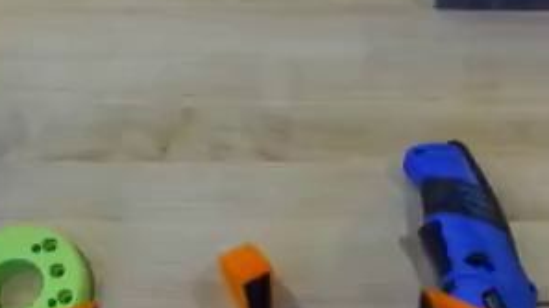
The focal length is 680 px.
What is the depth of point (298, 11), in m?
0.521
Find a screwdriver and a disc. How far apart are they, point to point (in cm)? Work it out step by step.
Screwdriver: pixel (466, 238), depth ≈ 40.7 cm
Disc: pixel (15, 279), depth ≈ 44.8 cm
Offset across the image ≈ 28.7 cm
Depth offset = 44.8 - 40.7 = 4.1 cm
Distance = sqrt(offset across the image^2 + depth offset^2) = sqrt(28.7^2 + 4.1^2) = 29.0 cm
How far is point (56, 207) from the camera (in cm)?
47.1
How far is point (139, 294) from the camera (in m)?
0.444
